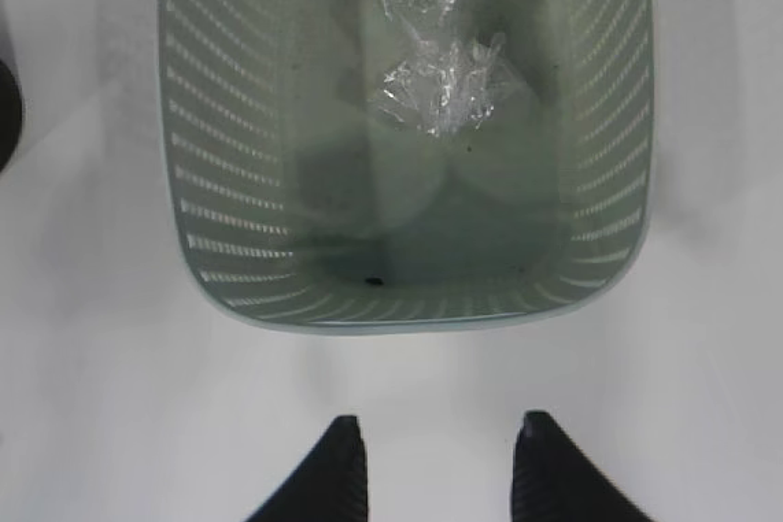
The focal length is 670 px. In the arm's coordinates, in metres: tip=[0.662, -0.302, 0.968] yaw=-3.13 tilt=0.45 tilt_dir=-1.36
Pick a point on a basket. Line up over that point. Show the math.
Basket: at (413, 317)
Going straight down, the gripper lands at: (464, 356)
Error right in the picture: about -0.014 m
Error up in the picture: about 0.019 m
Picture right, in the arm's axes = (cos(yaw), sin(yaw)) = (cos(-3.13), sin(-3.13)) = (-1.000, -0.012)
Picture up, in the arm's axes = (-sin(yaw), cos(yaw)) = (0.012, -1.000)
Move = error right * picture right + error up * picture up = -0.014 * (-1.000, -0.012) + 0.019 * (0.012, -1.000) = (0.014, -0.019) m
Goal = tip + move = (0.662, -0.302) + (0.014, -0.019) = (0.676, -0.321) m
Length of the move = sqrt(0.014^2 + (-0.019)^2) = 0.024 m
Lined up before moving (within 0.02 m)? 0.024 >= 0.02, so no
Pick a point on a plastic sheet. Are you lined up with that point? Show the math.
Plastic sheet: at (439, 78)
Going straight down, the gripper lands at: (464, 356)
Error right in the picture: about -0.008 m
Error up in the picture: about 0.111 m
Picture right, in the arm's axes = (cos(yaw), sin(yaw)) = (cos(-3.13), sin(-3.13)) = (-1.000, -0.012)
Picture up, in the arm's axes = (-sin(yaw), cos(yaw)) = (0.012, -1.000)
Move = error right * picture right + error up * picture up = -0.008 * (-1.000, -0.012) + 0.111 * (0.012, -1.000) = (0.009, -0.111) m
Goal = tip + move = (0.662, -0.302) + (0.009, -0.111) = (0.671, -0.413) m
Length of the move = sqrt(0.009^2 + (-0.111)^2) = 0.111 m
Lined up (within 0.02 m)? 0.111 >= 0.02, so no
